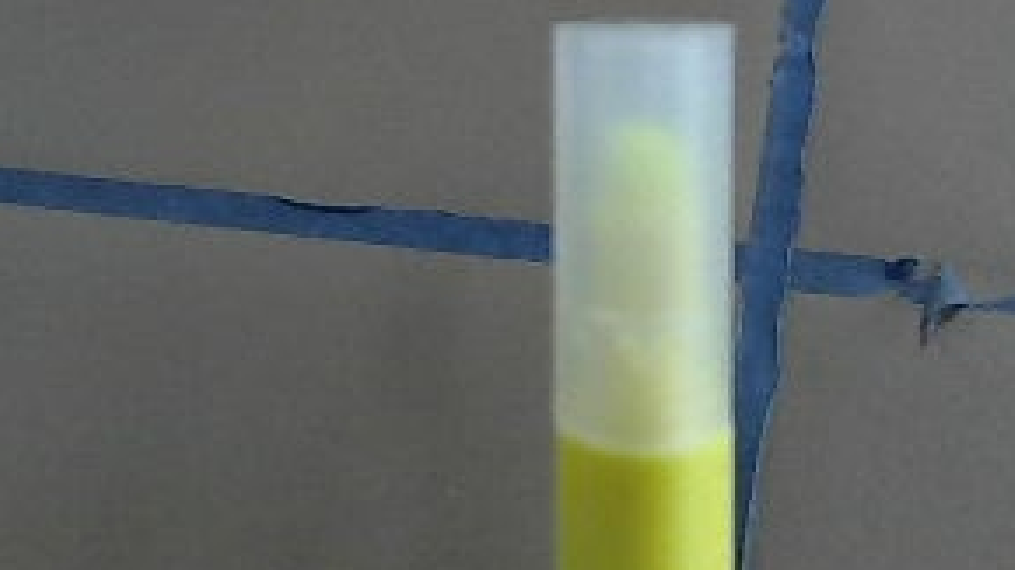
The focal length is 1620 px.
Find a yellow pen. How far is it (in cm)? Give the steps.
Position in the image: (645, 89)
Opposite edges: (558, 472), (733, 472)
Span in pixels = 733 − 558 = 175 px
Real span ≈ 1.4 cm
Depth = focal length × real span ÷ span in pixels = 1620 × 1.4 ÷ 175 = 13.0 cm
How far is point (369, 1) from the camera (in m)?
0.40
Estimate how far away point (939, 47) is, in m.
0.37
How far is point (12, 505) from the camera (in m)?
0.32
